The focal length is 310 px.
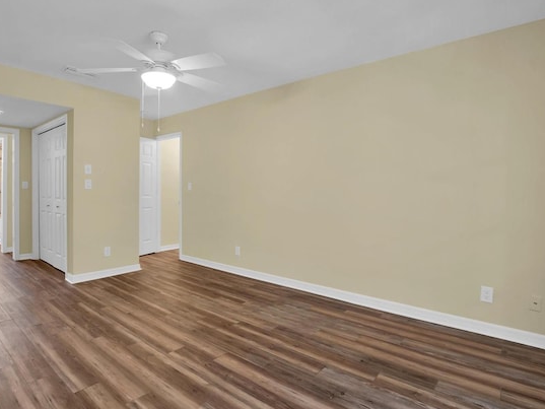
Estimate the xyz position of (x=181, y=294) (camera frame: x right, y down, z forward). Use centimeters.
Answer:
(-103, 101, 344)

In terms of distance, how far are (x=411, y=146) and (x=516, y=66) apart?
93 centimetres

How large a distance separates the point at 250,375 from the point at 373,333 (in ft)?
3.83

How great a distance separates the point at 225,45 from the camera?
2720mm

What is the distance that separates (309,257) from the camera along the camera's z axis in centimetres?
364

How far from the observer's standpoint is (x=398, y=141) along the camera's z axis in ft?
9.87

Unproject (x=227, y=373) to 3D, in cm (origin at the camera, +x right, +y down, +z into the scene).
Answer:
(-29, 109, 198)

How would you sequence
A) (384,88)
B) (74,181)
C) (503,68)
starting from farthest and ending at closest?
(74,181)
(384,88)
(503,68)

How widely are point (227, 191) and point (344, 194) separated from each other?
5.87 feet

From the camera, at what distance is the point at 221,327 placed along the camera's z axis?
8.72 feet

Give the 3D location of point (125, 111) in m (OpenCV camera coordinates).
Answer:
(-2.03, -1.28, 4.17)

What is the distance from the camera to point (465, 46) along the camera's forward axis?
2.66m

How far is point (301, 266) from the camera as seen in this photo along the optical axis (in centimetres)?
371

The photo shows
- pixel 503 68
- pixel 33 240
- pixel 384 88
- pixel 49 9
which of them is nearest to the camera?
pixel 49 9

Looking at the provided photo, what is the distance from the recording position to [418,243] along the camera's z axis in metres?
2.92

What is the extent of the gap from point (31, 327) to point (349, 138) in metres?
3.42

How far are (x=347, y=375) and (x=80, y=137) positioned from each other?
3.87 meters

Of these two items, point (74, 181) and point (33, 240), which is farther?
point (33, 240)

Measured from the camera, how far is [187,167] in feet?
16.3

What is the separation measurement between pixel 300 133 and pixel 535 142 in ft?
6.96

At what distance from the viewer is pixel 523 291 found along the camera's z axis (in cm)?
249

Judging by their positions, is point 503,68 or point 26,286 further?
point 26,286

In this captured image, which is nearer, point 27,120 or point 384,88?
point 384,88
